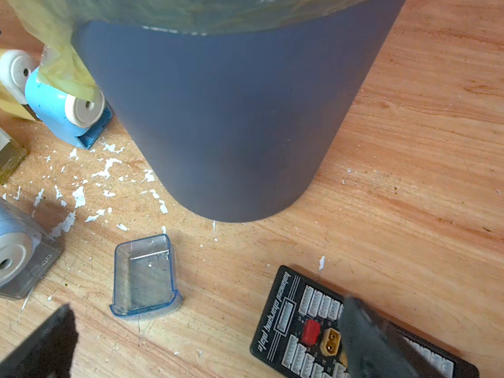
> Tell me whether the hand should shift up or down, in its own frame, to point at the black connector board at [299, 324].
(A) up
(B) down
B
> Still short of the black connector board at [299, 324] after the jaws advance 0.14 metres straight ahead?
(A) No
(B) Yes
A
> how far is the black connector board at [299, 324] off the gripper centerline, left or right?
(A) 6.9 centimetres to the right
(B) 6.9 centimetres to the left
A
